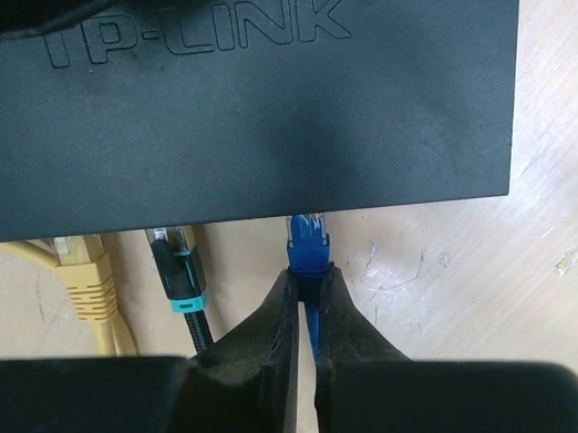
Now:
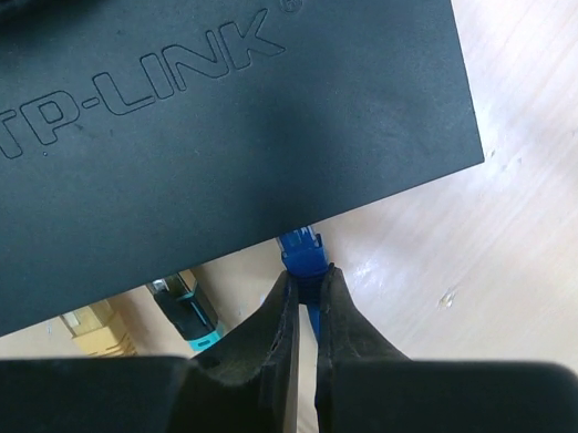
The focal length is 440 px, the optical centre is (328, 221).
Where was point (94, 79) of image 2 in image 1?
moved
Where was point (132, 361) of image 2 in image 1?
on the gripper
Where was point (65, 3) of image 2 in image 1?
moved
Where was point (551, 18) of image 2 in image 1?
out of view
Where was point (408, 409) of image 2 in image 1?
on the gripper
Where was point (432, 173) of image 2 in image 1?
moved
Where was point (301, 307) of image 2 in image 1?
on the gripper
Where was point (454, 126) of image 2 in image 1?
moved
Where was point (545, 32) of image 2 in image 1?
out of view
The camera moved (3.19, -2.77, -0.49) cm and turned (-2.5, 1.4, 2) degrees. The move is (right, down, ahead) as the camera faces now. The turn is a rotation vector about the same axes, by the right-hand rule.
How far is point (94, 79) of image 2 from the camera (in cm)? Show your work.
Match in image 1: it moved, so can't triangulate
Depth ≈ 9.2 cm
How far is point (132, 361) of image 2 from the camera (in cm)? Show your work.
Match in image 1: it moves with the camera, so can't triangulate
Depth ≈ 3.4 cm
